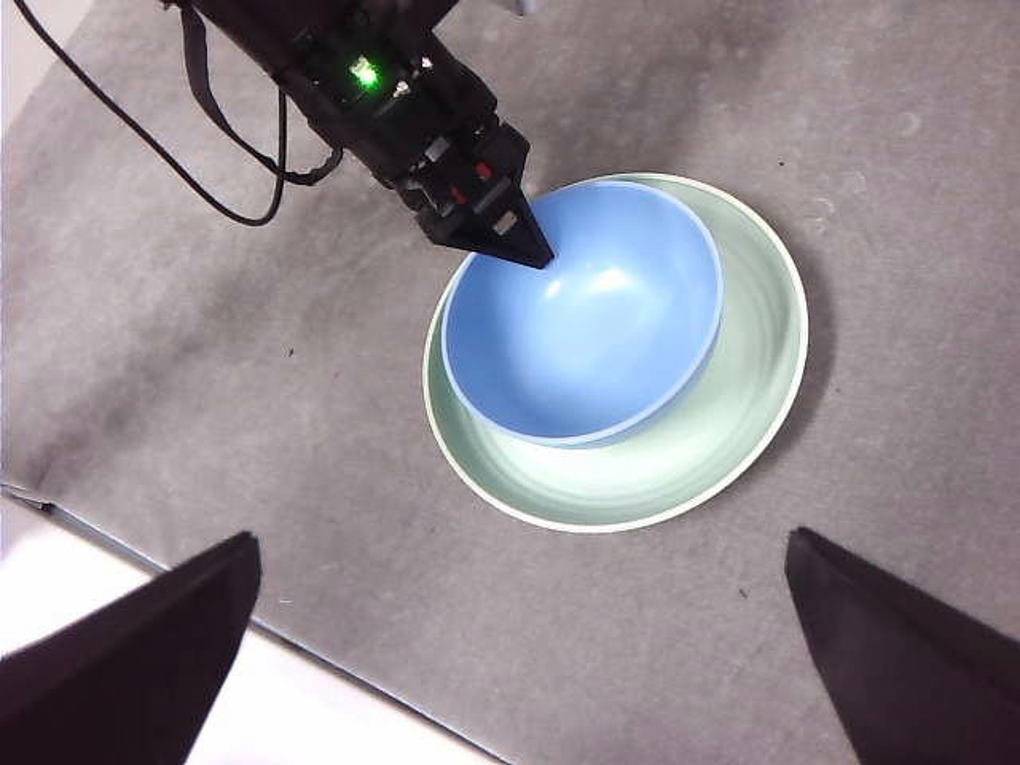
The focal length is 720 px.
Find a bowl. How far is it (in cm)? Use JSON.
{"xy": [582, 311], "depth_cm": 39.2}
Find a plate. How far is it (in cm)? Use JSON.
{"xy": [733, 415], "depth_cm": 34.6}
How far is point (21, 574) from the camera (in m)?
0.48
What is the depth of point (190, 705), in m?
0.10
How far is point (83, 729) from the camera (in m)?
0.08
